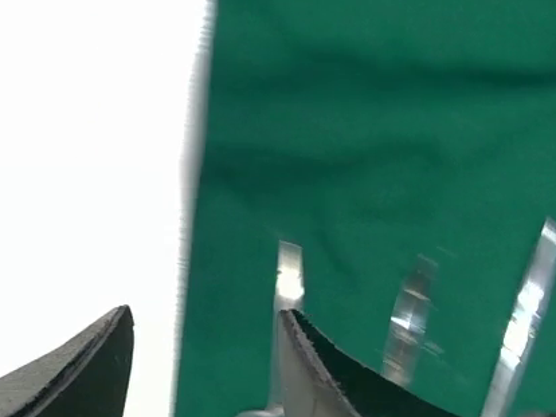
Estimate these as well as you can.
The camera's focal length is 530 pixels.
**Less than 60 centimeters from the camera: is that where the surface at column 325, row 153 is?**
yes

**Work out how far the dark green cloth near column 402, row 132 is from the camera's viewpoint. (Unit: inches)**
around 10.6 inches

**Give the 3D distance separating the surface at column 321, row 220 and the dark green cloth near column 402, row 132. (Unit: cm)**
around 5.8 centimeters

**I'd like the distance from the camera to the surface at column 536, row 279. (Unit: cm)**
around 30.5 centimeters

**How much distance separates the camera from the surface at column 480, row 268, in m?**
around 0.298 meters

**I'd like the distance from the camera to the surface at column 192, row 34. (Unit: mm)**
around 246 millimeters

